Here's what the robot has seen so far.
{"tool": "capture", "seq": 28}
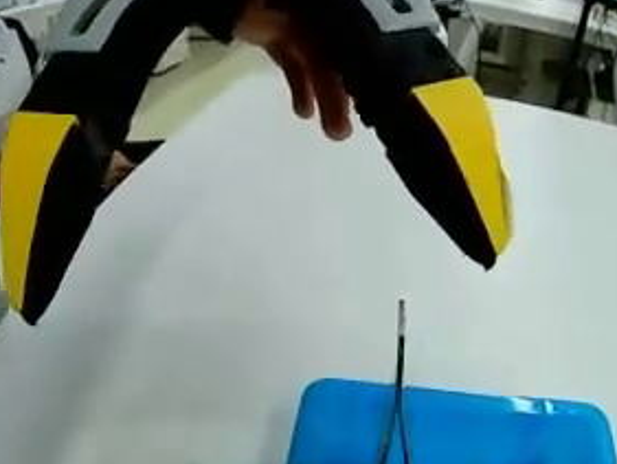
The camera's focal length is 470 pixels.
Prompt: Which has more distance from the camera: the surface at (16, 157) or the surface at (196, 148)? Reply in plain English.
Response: Seen from the camera, of the surface at (196, 148) and the surface at (16, 157) the further one is the surface at (196, 148).

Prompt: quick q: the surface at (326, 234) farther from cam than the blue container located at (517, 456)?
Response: yes

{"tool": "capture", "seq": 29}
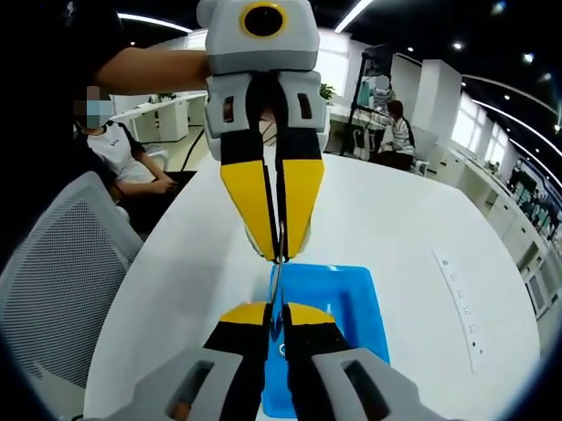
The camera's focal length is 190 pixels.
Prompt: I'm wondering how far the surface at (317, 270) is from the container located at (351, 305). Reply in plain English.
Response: The container located at (351, 305) and the surface at (317, 270) are 76 mm apart.

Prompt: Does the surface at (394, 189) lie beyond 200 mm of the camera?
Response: yes

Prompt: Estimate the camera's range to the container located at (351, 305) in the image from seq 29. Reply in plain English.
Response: Along the camera's viewing axis, the container located at (351, 305) in the image from seq 29 is 223 mm out.

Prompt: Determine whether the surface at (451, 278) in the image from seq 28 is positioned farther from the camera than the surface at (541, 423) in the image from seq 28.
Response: yes

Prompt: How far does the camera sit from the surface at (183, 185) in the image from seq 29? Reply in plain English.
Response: Relative to the camera, the surface at (183, 185) in the image from seq 29 sits at a depth of 786 mm.

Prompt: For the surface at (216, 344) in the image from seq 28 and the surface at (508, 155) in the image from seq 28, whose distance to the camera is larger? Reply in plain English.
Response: Depth comparison of the surface at (216, 344) in the image from seq 28 and the surface at (508, 155) in the image from seq 28: the farther is the surface at (508, 155) in the image from seq 28.

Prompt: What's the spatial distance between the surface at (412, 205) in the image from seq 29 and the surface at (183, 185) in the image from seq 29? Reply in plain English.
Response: The estimated distance from the surface at (183, 185) in the image from seq 29 to the surface at (412, 205) in the image from seq 29 is 887 mm.

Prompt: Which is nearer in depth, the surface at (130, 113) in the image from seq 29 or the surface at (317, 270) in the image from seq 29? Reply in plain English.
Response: The nearer to the camera, of the surface at (130, 113) in the image from seq 29 and the surface at (317, 270) in the image from seq 29, is the surface at (317, 270) in the image from seq 29.

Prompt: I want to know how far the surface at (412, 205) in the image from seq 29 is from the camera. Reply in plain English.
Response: The surface at (412, 205) in the image from seq 29 lies at roughly 468 mm from the camera.

